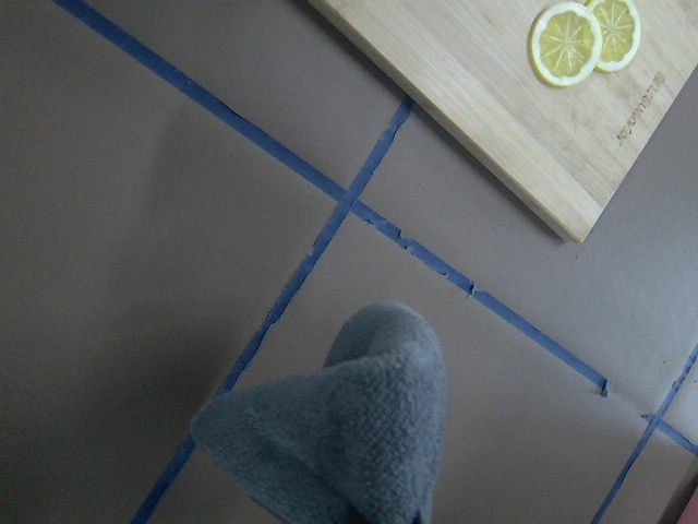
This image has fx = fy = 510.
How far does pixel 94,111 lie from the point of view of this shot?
approximately 0.293 m
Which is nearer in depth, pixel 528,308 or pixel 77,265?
pixel 77,265
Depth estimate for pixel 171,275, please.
approximately 0.322 m
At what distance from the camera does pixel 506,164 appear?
approximately 0.376 m
